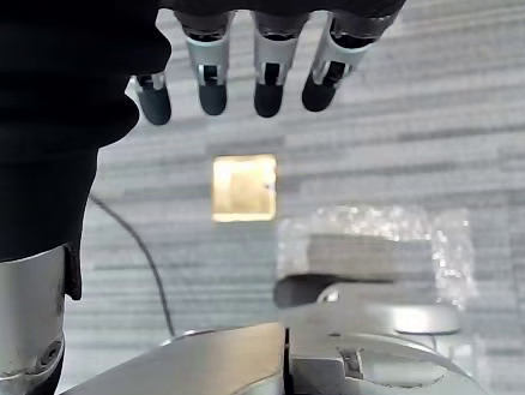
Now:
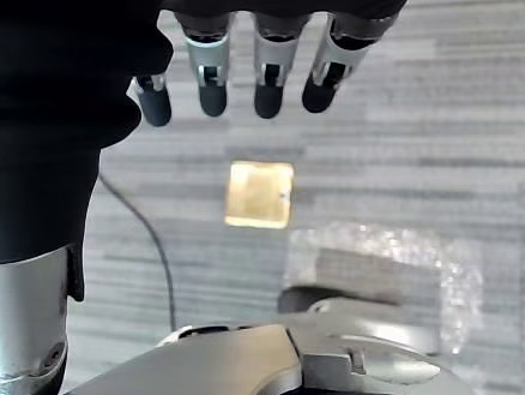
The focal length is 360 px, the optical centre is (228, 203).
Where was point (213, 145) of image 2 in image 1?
[194, 145]
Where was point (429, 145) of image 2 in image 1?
[407, 121]
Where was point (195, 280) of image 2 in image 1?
[189, 280]
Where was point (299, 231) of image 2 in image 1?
[287, 220]
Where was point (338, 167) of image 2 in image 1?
[320, 152]
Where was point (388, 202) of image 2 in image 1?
[373, 181]
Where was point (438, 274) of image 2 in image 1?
[429, 247]
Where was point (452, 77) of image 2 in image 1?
[422, 51]
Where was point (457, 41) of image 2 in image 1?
[423, 15]
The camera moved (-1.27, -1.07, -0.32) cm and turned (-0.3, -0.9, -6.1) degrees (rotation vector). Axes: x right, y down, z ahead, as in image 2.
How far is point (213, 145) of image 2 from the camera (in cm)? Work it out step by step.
Same point in image 1: (194, 145)
Lens distortion: small
Corrected for the turn = (194, 145) rotated by (0.3, 0.9, 6.1) degrees = (206, 140)
Shift in x = 206 - 213 = -7 px, too small to triangulate
Estimated depth ~ 65.8 cm
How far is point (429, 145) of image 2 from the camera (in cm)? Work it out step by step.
Same point in image 1: (407, 121)
Lens distortion: small
Corrected for the turn = (407, 121) rotated by (0.3, 0.9, 6.1) degrees = (422, 138)
Shift in x = 422 - 429 = -7 px, too small to triangulate
Estimated depth ~ 56.3 cm
